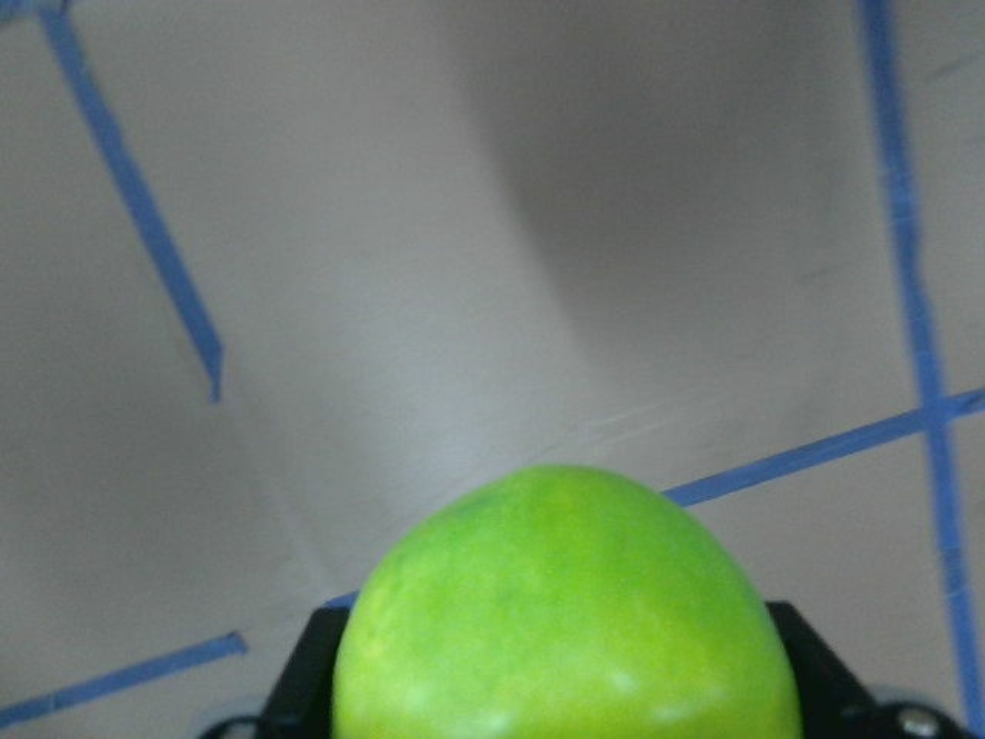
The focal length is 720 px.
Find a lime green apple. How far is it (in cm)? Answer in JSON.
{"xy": [559, 607], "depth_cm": 11.1}
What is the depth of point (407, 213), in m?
0.26
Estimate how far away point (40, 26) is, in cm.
24.2
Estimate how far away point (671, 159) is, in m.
0.26
